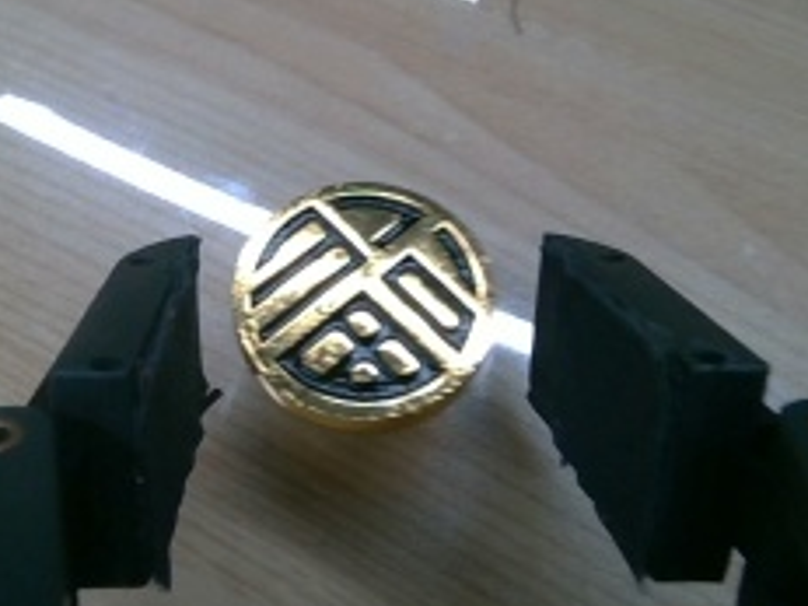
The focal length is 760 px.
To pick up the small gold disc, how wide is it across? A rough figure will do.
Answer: 3 cm
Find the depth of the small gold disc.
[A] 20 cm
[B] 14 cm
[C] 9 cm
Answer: C
